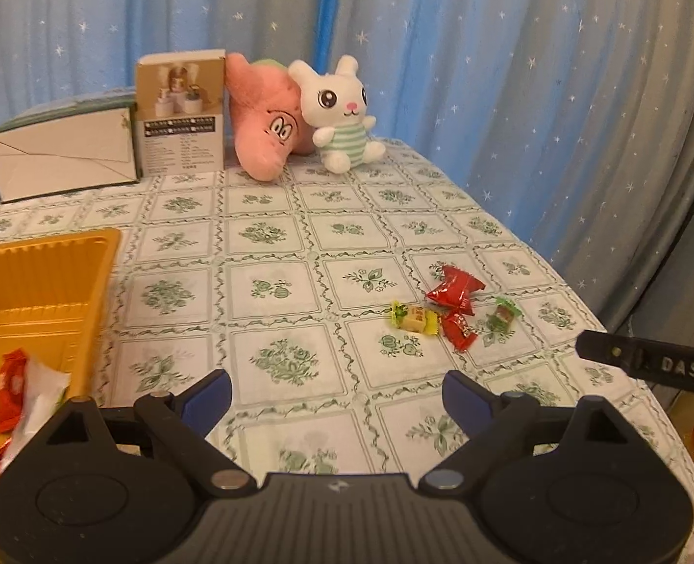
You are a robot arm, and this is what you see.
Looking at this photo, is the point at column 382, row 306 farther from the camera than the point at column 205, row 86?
No.
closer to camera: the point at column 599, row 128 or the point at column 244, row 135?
The point at column 244, row 135.
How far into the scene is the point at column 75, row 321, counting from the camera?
26.9 cm.
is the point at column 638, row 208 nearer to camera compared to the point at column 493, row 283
No.
